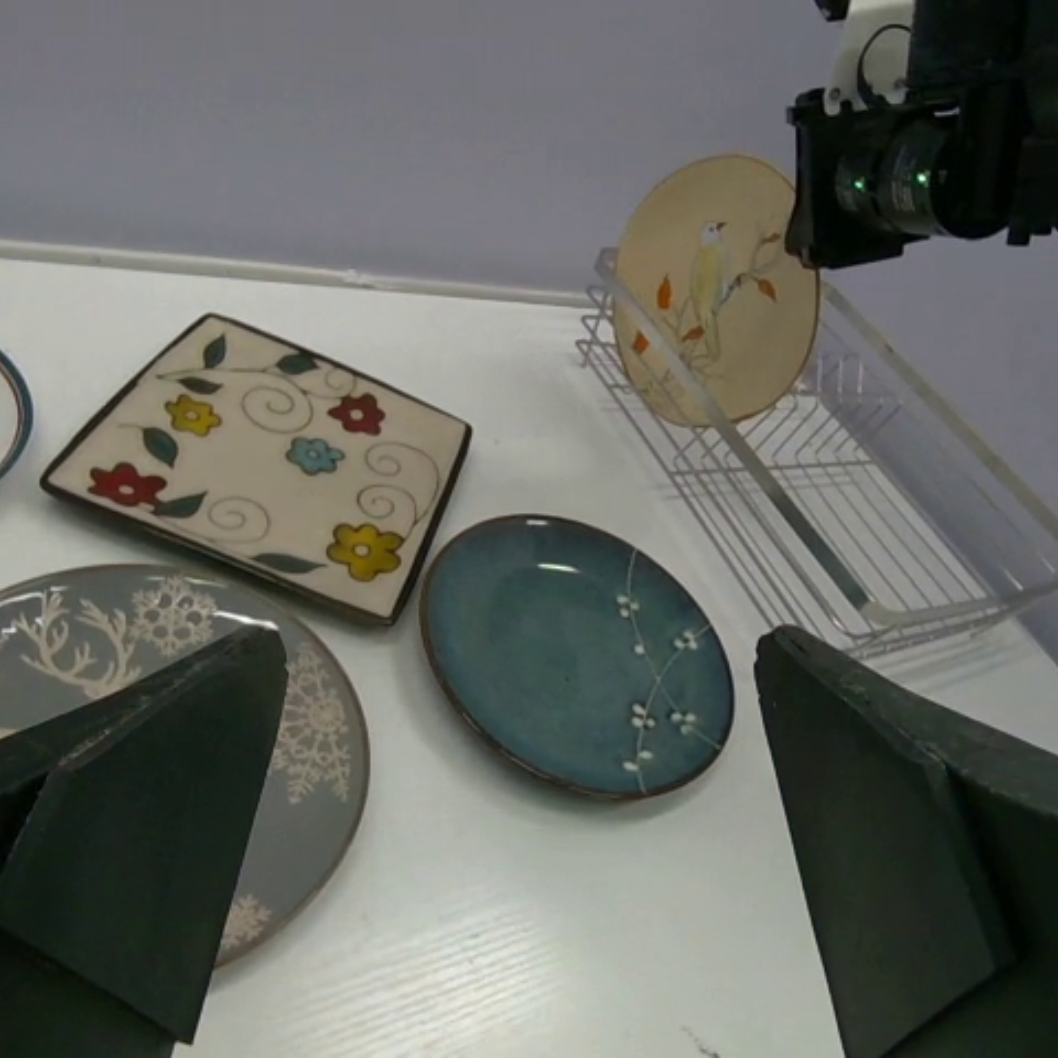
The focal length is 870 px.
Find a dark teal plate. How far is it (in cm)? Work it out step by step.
Location: (574, 651)
Edges: (450, 545), (705, 769)
Apparent span = sqrt((705 - 450)**2 + (769 - 545)**2) = 339 px
True span ~ 20.8 cm
Depth = focal length * true span / apparent span = 870 * 20.8 / 339 = 53.4 cm
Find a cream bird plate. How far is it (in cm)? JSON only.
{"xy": [702, 258], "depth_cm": 64.1}
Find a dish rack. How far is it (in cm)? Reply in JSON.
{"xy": [858, 508], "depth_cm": 83.2}
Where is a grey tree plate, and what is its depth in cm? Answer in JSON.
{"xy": [58, 640], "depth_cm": 41.8}
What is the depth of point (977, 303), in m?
0.871
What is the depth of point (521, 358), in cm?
77.1
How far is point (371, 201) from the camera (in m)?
0.728
